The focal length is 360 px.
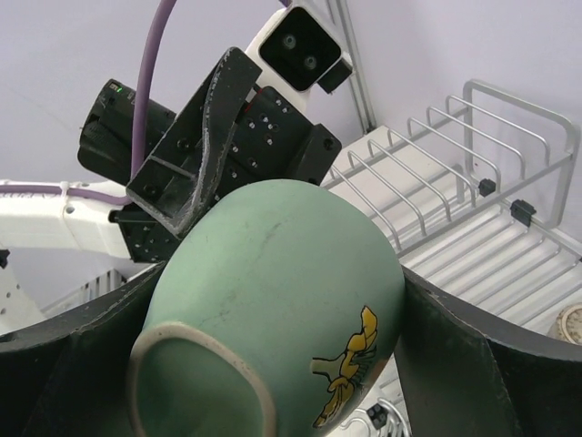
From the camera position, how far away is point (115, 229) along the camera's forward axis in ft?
1.00

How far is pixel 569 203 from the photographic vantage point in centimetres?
45.9

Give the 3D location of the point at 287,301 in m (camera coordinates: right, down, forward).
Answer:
(-0.001, 0.020, 0.088)

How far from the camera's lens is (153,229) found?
0.999 feet

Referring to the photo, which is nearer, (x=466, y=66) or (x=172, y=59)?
(x=466, y=66)

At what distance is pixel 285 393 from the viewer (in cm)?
8.0

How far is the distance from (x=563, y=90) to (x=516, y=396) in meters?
0.47

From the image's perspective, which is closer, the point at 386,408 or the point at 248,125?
the point at 248,125

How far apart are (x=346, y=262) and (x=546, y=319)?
0.47m

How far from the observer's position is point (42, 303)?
842mm

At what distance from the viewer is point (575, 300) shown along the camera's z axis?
1.444 feet

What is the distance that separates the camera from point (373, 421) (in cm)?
37.2

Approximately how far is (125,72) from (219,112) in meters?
0.59

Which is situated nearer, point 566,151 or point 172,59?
point 566,151

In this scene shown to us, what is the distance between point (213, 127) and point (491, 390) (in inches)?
5.84

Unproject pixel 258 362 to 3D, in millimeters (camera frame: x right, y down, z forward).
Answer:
(-7, 31, 78)

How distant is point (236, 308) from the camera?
0.276 ft
